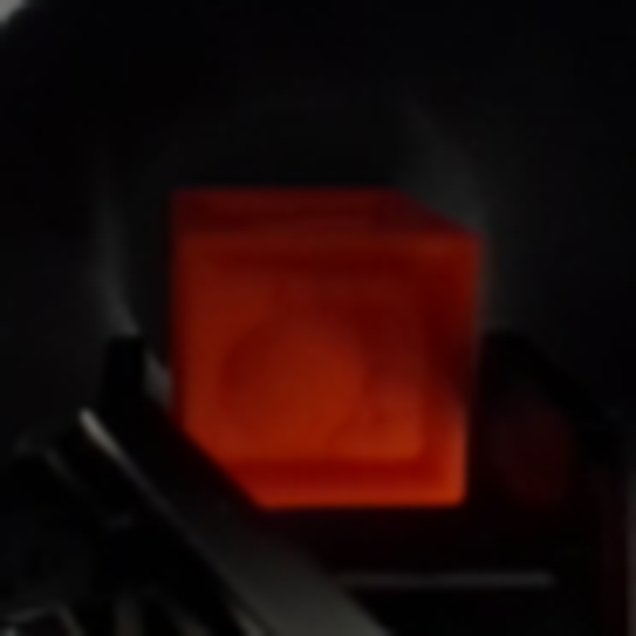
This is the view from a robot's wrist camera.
Please give distance of the red cube at pixel [324, 345] from pixel [618, 140]. Answer: Around 82 mm
Checking: how far is the red cube at pixel [324, 345] from my camera right now? Answer: Around 139 mm
Distance of the black bowl at pixel [3, 215] from the lens? Answer: Around 164 mm
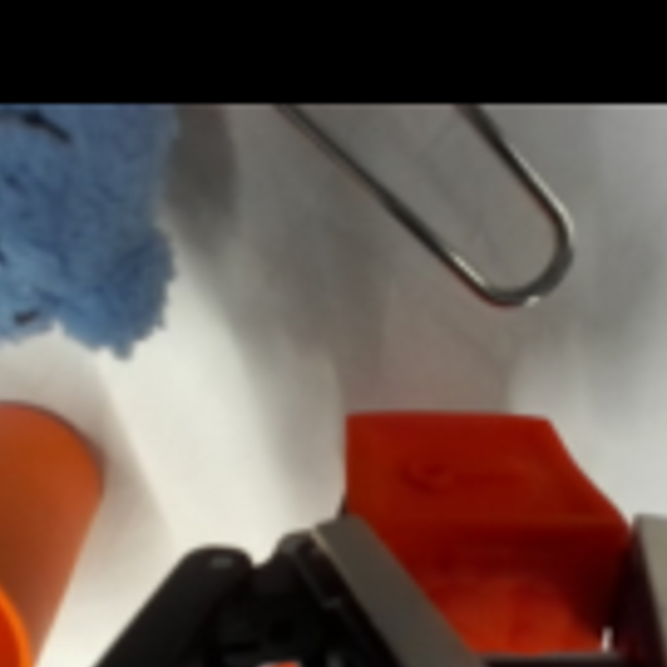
Please give distance of the red cube at pixel [481, 526] from the blue cloth at pixel [2, 209]. Answer: Around 96 mm
Checking: how far is the blue cloth at pixel [2, 209] from my camera right now? Answer: Around 92 mm
Distance of the red cube at pixel [481, 526] from the lens? Answer: Around 109 mm
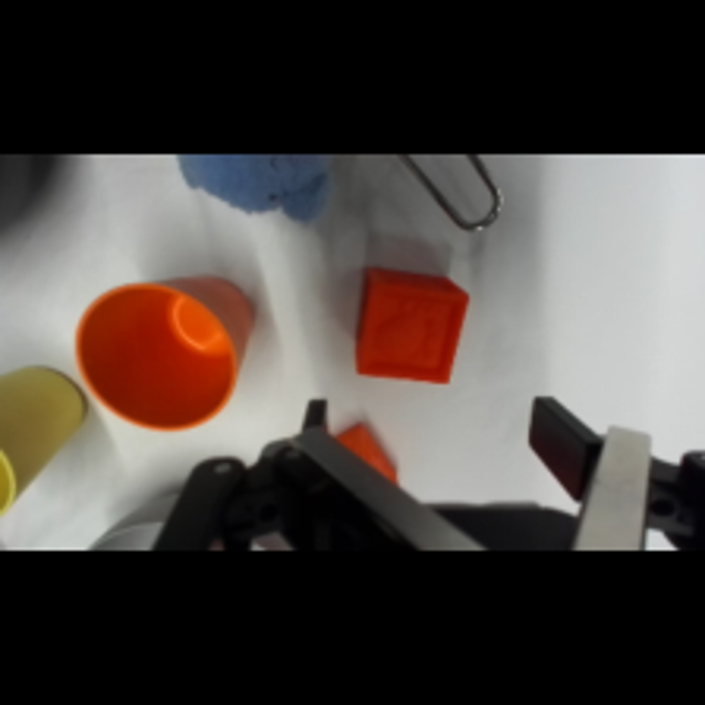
Please give distance of the red cube at pixel [413, 325] from the orange cup at pixel [158, 354]. Answer: Around 158 mm
Checking: how far is pixel [281, 187] from my camera right now? Answer: Around 155 mm
Distance of pixel [262, 435] from the lens? Answer: Around 288 mm
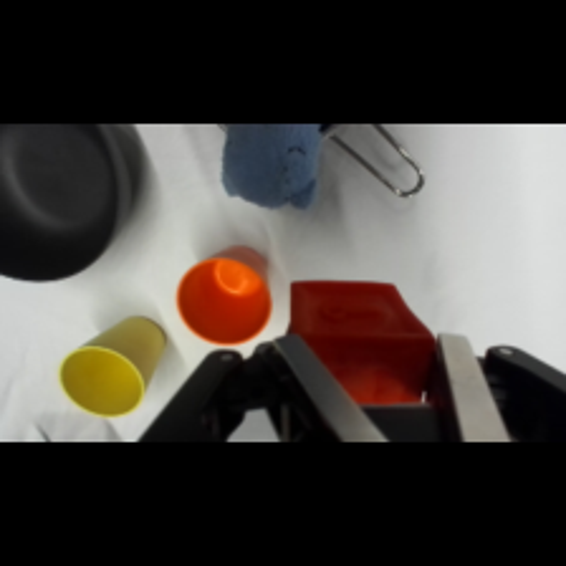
Please give distance of the orange cup at pixel [223, 301] from the black bowl at pixel [56, 203]. Answer: Around 190 mm
Checking: how far is the black bowl at pixel [56, 203] from my camera right now? Answer: Around 302 mm
Distance of pixel [367, 253] from the lens? Answer: Around 309 mm
